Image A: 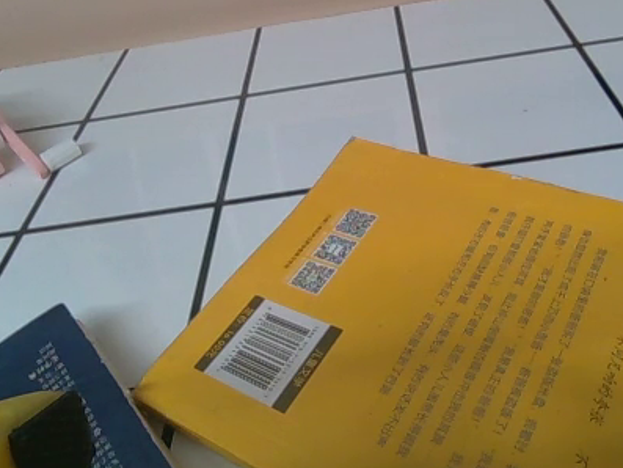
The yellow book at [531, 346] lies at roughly 19 centimeters from the camera.
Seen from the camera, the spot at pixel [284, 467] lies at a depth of 18 centimeters.
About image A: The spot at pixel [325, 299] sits 22 centimeters from the camera.
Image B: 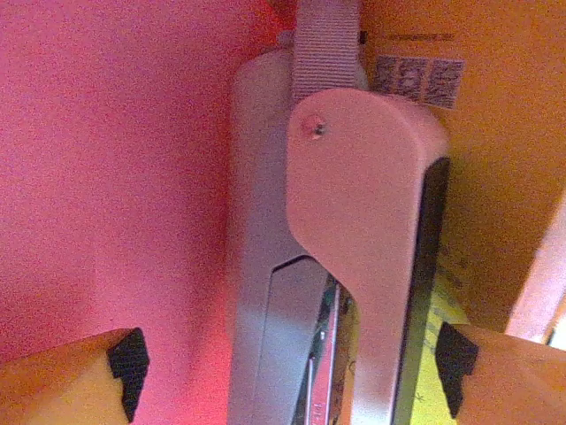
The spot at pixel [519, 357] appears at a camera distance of 7 centimeters.
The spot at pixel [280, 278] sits 10 centimeters from the camera.
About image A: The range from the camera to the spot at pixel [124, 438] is 20 centimeters.
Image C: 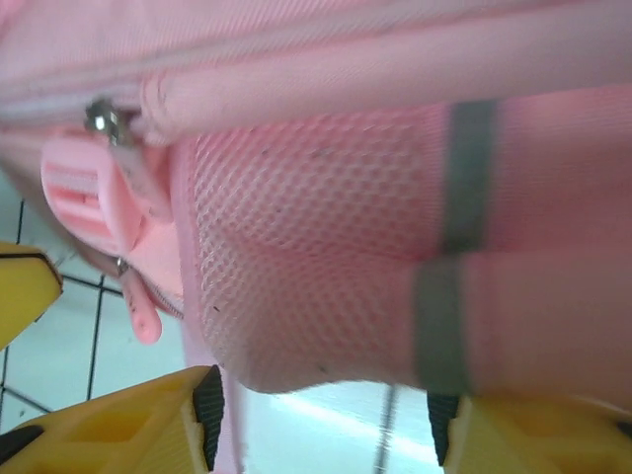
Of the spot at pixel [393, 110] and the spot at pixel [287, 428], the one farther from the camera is the spot at pixel [287, 428].
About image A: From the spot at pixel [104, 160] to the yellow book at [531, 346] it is 26 centimeters.
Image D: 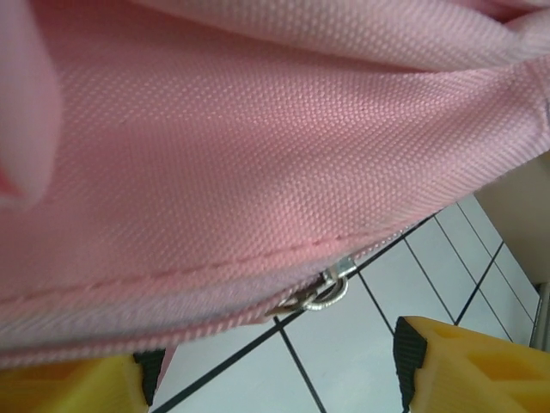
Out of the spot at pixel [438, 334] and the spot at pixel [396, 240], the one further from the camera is the spot at pixel [396, 240].
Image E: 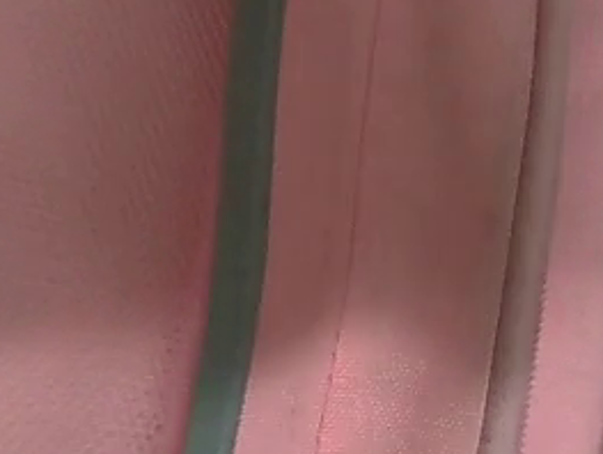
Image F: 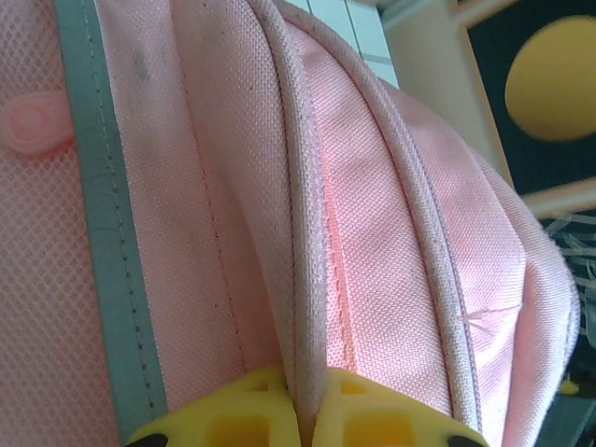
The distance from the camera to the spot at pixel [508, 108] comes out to 72 centimeters.
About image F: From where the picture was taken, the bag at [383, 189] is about 11 centimeters away.
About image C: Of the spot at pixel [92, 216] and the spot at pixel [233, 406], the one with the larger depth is the spot at pixel [233, 406].
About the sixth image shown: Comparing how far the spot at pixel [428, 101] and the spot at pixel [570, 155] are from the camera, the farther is the spot at pixel [428, 101].
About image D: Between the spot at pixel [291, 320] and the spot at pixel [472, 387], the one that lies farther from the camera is the spot at pixel [291, 320].
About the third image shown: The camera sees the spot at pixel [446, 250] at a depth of 8 centimeters.
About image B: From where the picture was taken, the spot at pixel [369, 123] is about 9 centimeters away.
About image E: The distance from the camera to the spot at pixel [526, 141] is 16 centimeters.
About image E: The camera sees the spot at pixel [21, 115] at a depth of 16 centimeters.
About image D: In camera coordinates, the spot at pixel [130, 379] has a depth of 7 centimeters.
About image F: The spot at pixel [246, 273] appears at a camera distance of 10 centimeters.
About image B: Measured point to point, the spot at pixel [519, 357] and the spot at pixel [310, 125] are 7 centimeters apart.
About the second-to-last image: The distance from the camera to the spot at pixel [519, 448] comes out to 17 centimeters.
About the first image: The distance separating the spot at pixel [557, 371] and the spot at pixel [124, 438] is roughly 13 centimeters.
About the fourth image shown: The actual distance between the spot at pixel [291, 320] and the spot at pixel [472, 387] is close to 16 centimeters.
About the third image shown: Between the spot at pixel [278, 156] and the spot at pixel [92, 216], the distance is 7 centimeters.
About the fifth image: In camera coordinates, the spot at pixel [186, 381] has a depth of 15 centimeters.
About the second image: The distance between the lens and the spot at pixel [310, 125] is 9 centimeters.
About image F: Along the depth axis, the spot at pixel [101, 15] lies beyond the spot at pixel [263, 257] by 2 centimeters.
